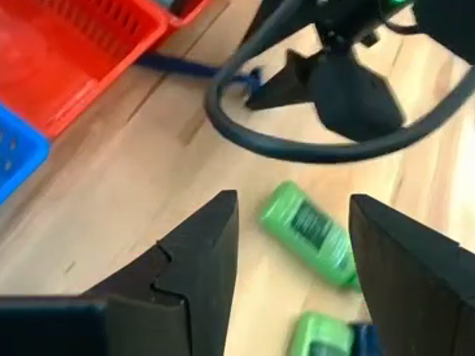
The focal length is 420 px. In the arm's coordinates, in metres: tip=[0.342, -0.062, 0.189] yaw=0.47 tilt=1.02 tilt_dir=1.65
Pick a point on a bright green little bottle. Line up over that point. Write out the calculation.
Bright green little bottle: pixel (306, 230)
Spot straight below the gripper: (99, 317)
Gap right in the image ≈ 0.120 m
Gap up in the image ≈ 0.061 m
Image right, in the arm's axes = (cos(yaw), sin(yaw)) = (cos(0.47), sin(0.47)) = (0.892, 0.453)
Image up, in the arm's axes = (-sin(yaw), cos(yaw)) = (-0.453, 0.892)
Move = gap right × image right + gap up × image up = 0.120 × (0.892, 0.453) + 0.061 × (-0.453, 0.892) = (0.079, 0.109) m
Goal = tip + move = (0.342, -0.062) + (0.079, 0.109) = (0.421, 0.047) m
Length of the move = √(0.079² + 0.109²) = 0.135 m
Already lined up (within 0.02 m)? 0.135 ≥ 0.02, so no
